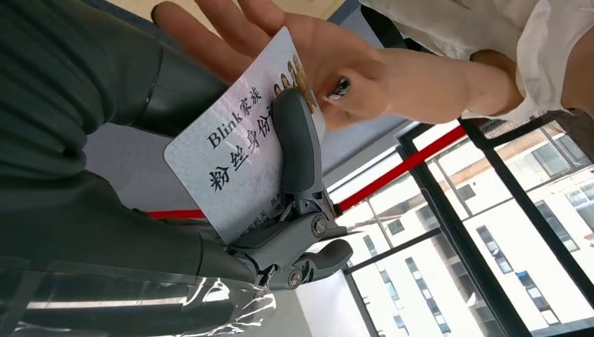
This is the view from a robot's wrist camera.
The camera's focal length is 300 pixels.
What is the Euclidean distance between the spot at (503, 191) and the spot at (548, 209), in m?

approximately 0.379 m

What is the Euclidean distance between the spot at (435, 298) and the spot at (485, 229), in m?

approximately 0.921 m

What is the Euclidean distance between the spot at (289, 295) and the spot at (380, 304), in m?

approximately 1.290 m

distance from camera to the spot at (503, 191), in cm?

approximately 299.5 cm

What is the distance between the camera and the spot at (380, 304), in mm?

approximately 3620 mm

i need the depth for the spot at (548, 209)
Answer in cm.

approximately 272.3 cm

